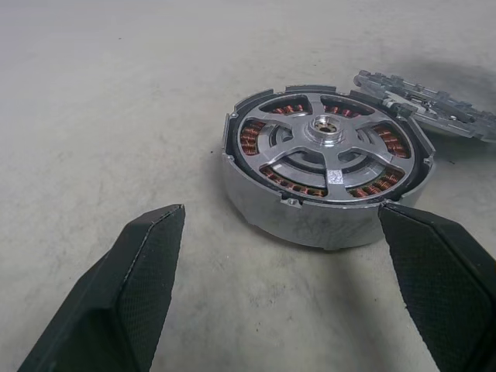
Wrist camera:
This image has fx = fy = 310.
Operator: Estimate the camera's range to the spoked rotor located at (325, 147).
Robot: Estimated at 12.3 centimeters.
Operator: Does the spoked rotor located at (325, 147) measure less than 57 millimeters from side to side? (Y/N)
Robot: N
